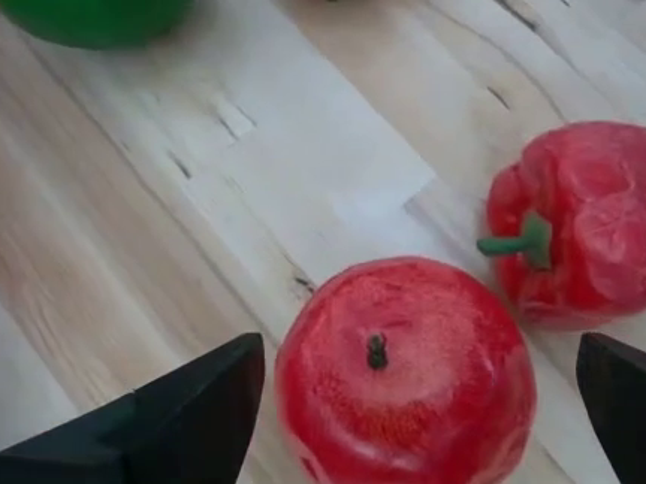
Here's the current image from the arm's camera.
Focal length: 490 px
**Question:** Always grabbing the rightmost remaining item in view, which of the red pepper located at (619, 224) or the small red fruit located at (407, 380) gets picked second?
**Answer:** the small red fruit

**Question:** A person stands in front of the camera, facing it. Which of their hands, right or left, is farther from the red pepper located at (619, 224)?
**Answer:** right

